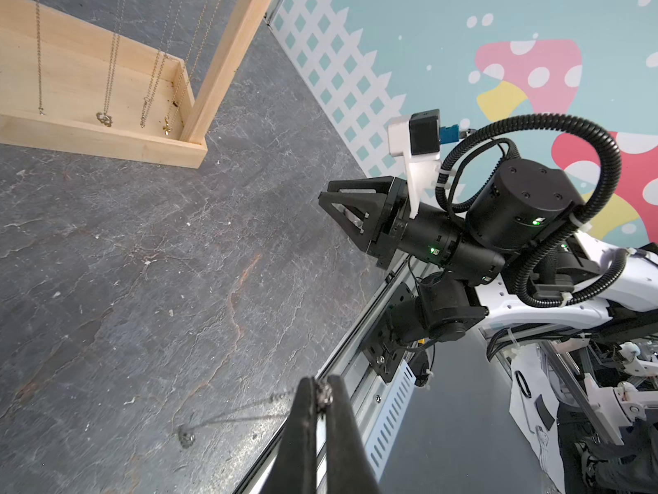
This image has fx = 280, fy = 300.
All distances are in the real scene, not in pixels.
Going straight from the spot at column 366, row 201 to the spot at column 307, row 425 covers 250 mm.
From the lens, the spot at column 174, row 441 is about 233 mm away.
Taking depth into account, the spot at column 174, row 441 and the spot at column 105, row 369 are 82 mm apart.
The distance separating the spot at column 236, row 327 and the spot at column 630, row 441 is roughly 1353 mm.
